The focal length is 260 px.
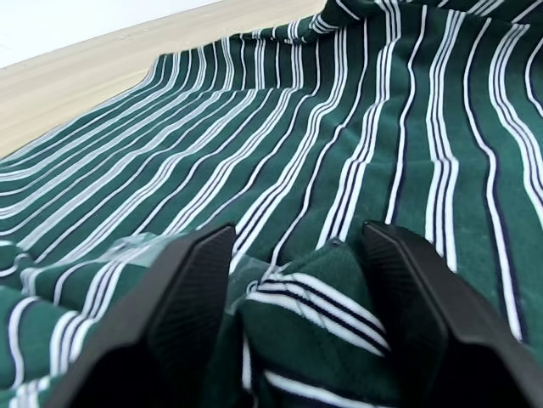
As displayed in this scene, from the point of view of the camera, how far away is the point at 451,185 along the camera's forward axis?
114mm

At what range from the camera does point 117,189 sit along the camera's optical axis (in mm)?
166

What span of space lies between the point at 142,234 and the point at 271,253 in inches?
2.90

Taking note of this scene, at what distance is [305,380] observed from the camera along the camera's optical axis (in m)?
0.065

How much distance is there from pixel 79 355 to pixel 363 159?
0.138 metres

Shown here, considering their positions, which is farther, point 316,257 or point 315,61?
point 315,61

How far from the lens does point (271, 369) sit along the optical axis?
0.067 metres

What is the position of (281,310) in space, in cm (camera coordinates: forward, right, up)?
(7.4, 0.2, -2.6)

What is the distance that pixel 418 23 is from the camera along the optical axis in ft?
0.586

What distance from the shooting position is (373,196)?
11.4cm

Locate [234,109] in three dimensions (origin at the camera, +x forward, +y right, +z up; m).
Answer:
(0.233, -0.037, 0.099)

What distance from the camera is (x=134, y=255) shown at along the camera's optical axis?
4.58 inches

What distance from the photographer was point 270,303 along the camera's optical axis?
0.076 metres

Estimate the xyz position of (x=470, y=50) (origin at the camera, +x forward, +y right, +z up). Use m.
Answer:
(0.167, 0.128, 0.110)

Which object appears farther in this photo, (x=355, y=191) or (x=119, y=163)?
(x=119, y=163)

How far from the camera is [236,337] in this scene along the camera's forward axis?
0.077 meters

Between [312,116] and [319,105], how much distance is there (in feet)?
0.055

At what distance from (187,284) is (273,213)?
7.0cm

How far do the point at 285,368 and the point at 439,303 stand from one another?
0.040m

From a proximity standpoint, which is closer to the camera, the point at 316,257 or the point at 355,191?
the point at 316,257

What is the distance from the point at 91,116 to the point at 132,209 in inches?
7.67

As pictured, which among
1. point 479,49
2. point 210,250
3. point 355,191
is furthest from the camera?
point 479,49

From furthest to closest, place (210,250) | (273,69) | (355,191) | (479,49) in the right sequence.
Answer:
(273,69), (479,49), (355,191), (210,250)
